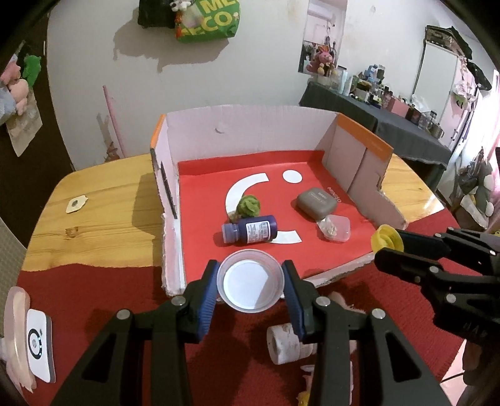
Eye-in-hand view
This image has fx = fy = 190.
Question: If the photo were rotated 90 degrees clockwise, which would be further right: the yellow cap located at (386, 237) or the white roll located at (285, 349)?
Answer: The yellow cap.

Question: In a left-right mirrored copy of the photo, which side of the white roll is the yellow cap located at (386, 237) on, right or left?
Answer: Left.

Question: If a radar at the camera scanned the scene, which of the yellow cap located at (386, 237) or the green fuzzy ball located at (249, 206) would give the longer echo delay?
Answer: The green fuzzy ball.

Question: The arm sets a ruler down so it separates the green fuzzy ball from the yellow cap located at (386, 237). Which side of the ruler is the yellow cap located at (386, 237) on in the image, right or left?
Answer: Right.

